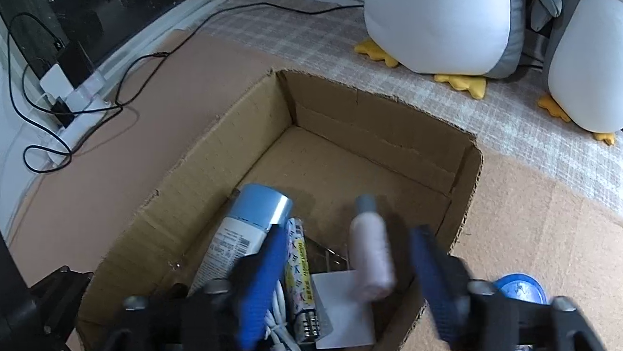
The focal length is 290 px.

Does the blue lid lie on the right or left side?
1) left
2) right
2) right
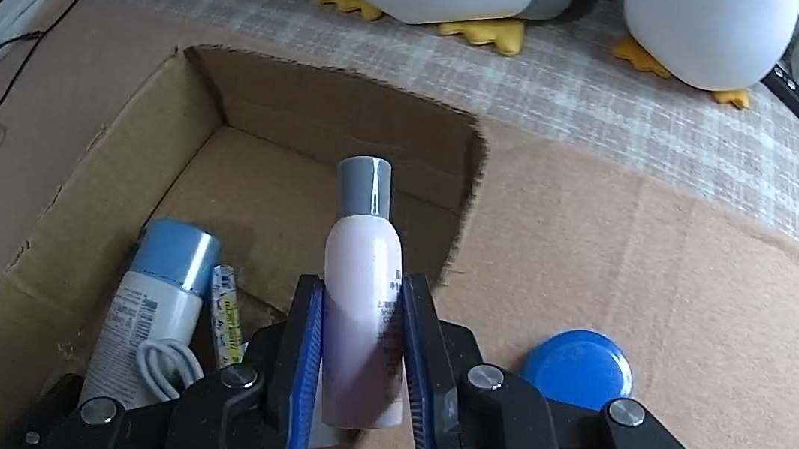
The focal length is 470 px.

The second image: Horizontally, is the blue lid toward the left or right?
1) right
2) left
1) right
